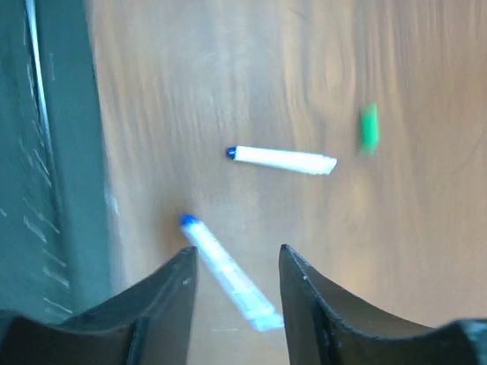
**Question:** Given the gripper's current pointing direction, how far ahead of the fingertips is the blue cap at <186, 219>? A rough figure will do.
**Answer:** 3 inches.

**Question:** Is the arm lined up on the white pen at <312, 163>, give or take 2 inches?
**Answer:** No.

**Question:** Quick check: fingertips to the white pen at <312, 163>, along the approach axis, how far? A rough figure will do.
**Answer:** 5 inches.

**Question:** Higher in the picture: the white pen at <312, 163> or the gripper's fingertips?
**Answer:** The white pen at <312, 163>.

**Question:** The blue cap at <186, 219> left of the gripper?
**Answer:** Yes.

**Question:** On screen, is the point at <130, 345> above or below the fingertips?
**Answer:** Below.

